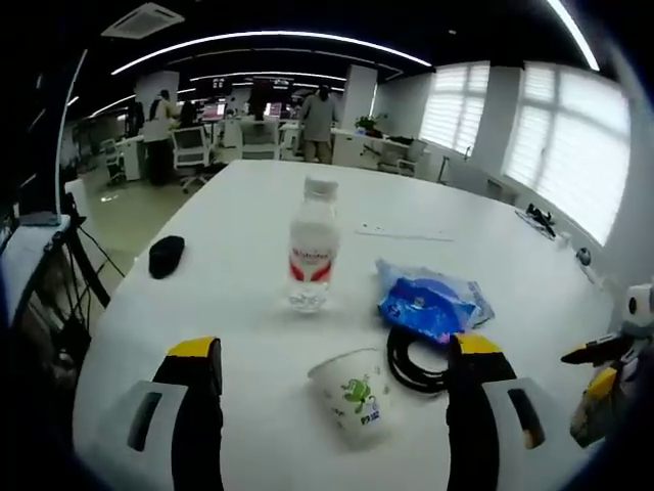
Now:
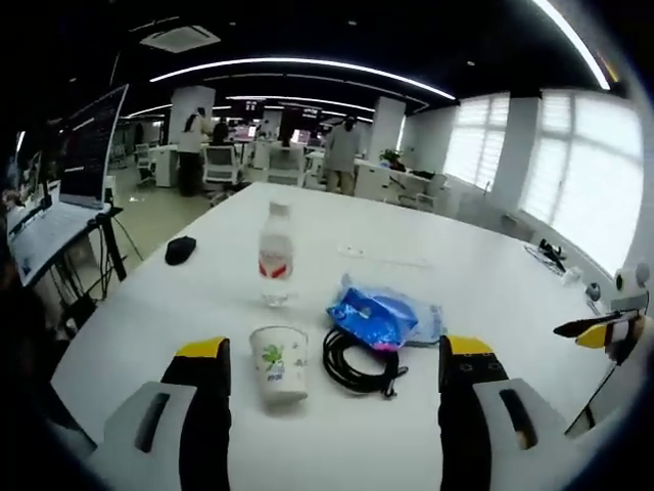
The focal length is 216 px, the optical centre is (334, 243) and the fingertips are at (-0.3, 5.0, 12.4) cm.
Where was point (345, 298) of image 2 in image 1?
[393, 289]
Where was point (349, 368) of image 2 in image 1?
[421, 371]
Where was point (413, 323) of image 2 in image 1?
[471, 308]
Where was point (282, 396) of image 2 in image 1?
[378, 432]
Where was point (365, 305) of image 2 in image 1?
[417, 295]
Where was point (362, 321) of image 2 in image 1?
[419, 314]
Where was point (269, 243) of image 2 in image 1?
[305, 238]
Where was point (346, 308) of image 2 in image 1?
[399, 301]
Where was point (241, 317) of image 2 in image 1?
[273, 336]
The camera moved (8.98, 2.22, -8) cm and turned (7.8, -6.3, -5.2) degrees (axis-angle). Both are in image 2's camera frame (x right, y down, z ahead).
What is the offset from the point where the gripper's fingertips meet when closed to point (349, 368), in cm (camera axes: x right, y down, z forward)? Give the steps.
Same point in image 1: (421, 371)
Lens distortion: too large to triangulate
Depth by eye ≈ 25.7 cm
Right of the camera ≈ 2.1 cm
Down from the camera ≈ 16.8 cm
From the fingertips = (right, down, depth) − fingertips = (2.1, 16.8, 25.7) − (-0.3, 5.0, 12.4) = (2.4, 11.8, 13.3) cm
Between the fingers? no
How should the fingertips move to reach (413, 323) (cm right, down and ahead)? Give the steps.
Same point in image 1: (471, 308)
Lens distortion: too large to triangulate
Depth by eye ≈ 29.4 cm
Right of the camera ≈ 11.9 cm
Down from the camera ≈ 12.0 cm
From the fingertips = (right, down, depth) − fingertips = (11.9, 12.0, 29.4) − (-0.3, 5.0, 12.4) = (12.2, 7.0, 17.0) cm
Between the fingers? no
